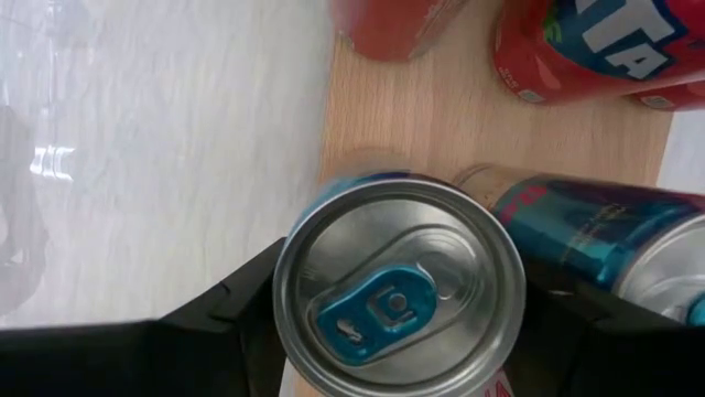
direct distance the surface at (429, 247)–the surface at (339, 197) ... 2 cm
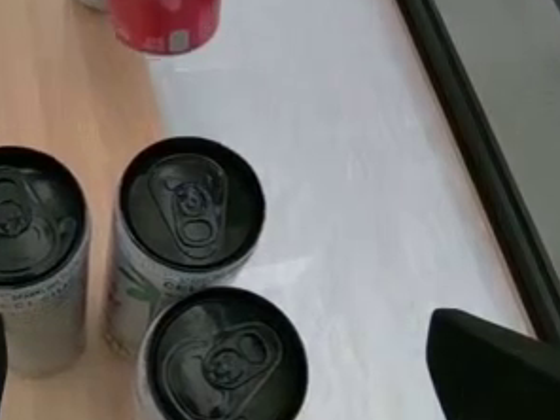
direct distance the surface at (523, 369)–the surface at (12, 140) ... 36 cm
